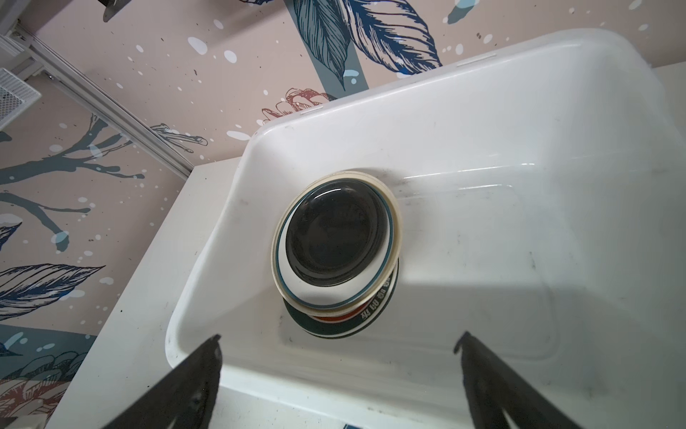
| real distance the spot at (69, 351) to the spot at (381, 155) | 78.8 centimetres |
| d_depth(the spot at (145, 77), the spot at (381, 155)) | 16.3 centimetres |
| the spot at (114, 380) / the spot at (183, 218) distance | 33.0 centimetres |
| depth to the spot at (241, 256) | 32.2 centimetres |
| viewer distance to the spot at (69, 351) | 53.7 centimetres |
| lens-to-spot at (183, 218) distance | 62.5 centimetres |
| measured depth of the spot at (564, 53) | 22.6 centimetres |
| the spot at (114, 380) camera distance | 44.2 centimetres |
